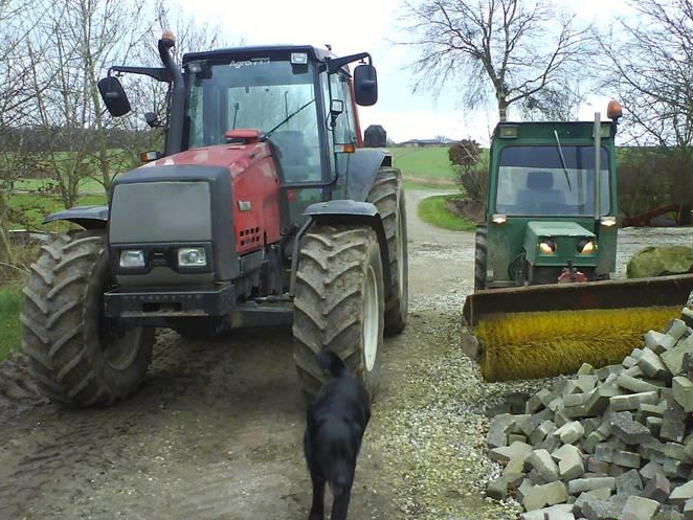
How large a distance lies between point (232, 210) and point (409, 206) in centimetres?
2530

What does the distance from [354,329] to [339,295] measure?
0.23m

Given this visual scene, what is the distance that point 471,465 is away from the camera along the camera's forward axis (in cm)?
425

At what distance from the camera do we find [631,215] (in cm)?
2151

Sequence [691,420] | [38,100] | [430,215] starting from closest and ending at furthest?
[691,420], [38,100], [430,215]

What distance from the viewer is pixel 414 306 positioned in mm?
9063

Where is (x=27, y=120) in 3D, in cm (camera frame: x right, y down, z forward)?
(-377, -165, 859)

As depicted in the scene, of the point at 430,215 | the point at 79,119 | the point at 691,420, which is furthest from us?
the point at 430,215

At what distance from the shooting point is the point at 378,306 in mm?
5422

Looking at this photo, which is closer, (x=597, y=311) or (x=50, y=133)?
(x=597, y=311)

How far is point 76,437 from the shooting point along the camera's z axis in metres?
4.70

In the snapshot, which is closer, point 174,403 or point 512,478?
point 512,478

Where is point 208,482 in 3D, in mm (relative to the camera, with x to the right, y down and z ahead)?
(-774, 1254, 4058)

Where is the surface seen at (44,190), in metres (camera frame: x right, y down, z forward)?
(-4.49, -1.03, 10.79)

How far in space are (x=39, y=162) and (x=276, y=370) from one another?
195 inches

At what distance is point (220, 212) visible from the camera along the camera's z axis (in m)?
4.57

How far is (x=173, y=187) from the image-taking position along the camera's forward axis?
15.0ft

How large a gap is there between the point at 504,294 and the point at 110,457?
2.77 meters

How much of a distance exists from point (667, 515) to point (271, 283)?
3.20 meters

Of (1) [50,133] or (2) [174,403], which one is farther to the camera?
(1) [50,133]

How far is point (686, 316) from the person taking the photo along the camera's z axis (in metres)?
4.75

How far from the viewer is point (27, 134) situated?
881cm

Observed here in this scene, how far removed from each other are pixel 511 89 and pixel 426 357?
22213 millimetres
